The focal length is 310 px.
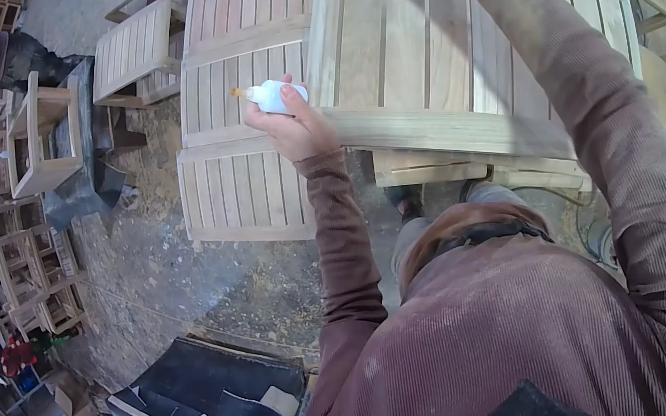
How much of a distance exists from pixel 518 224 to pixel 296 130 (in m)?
0.288

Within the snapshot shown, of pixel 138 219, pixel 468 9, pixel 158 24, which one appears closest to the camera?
pixel 468 9

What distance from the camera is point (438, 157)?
29.93 inches

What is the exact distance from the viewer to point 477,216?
0.383 metres

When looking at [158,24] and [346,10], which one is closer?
[346,10]

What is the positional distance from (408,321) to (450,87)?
0.821ft

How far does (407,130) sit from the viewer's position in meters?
0.325

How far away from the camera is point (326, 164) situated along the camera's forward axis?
1.070 ft

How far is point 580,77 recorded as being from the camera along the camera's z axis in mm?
151

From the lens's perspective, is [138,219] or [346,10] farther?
[138,219]

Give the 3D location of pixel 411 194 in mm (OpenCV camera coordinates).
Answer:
(302, -53, 1158)

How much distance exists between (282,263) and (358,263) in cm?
110.2

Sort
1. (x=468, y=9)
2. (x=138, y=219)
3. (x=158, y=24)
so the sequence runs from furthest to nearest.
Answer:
(x=138, y=219), (x=158, y=24), (x=468, y=9)

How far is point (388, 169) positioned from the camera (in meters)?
0.793

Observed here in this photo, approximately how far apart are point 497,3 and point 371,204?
3.570ft

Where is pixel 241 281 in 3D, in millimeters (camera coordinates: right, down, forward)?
(-476, 375, 1496)

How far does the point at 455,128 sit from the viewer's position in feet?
1.026

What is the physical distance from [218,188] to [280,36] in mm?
484

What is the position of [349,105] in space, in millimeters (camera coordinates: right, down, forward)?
(17, -115, 333)

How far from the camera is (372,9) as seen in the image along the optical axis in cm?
30.5

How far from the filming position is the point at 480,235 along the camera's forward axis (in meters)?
0.350

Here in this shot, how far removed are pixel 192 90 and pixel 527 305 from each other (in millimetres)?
1010
